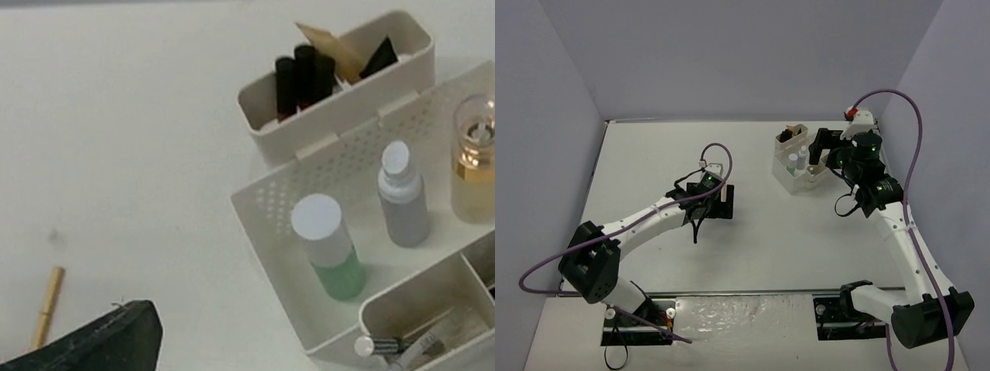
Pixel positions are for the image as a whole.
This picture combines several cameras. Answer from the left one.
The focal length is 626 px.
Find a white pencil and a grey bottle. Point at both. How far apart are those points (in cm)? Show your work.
White pencil: pixel (402, 367), depth ≈ 30.8 cm
Grey bottle: pixel (403, 201), depth ≈ 40.1 cm
Gap across the image ≈ 8.7 cm
Depth gap = 40.1 - 30.8 = 9.3 cm
Distance = √(gap across the image² + depth gap²) = √(8.7² + 9.3²) = 12.7 cm
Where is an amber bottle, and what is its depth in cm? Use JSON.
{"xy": [478, 150], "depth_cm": 38.3}
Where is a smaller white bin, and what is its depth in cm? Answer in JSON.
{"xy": [356, 89], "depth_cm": 37.3}
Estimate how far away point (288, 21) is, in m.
0.58
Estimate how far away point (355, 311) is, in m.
0.45
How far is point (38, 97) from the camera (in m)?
0.59
